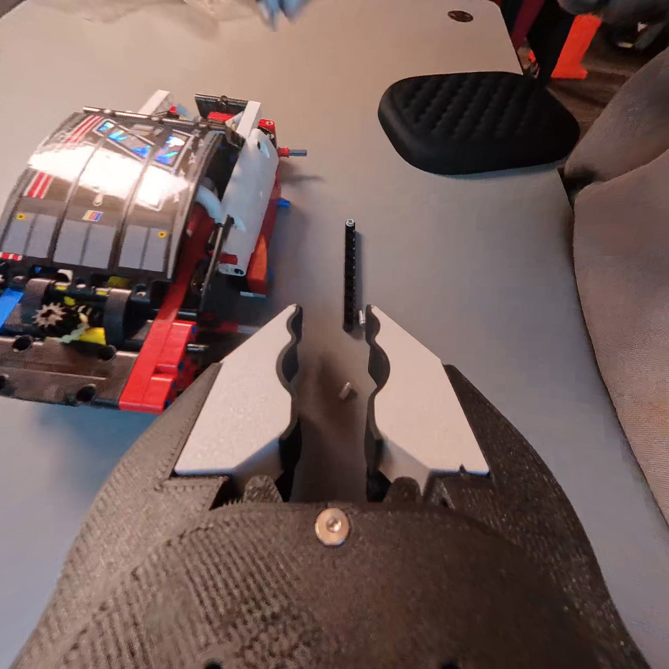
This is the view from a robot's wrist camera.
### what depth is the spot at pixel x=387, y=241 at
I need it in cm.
About 20.9 cm.

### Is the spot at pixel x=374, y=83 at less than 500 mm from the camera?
Yes.

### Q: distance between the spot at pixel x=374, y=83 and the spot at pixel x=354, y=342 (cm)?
About 30.3 cm.

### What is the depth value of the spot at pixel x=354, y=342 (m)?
About 0.173 m.

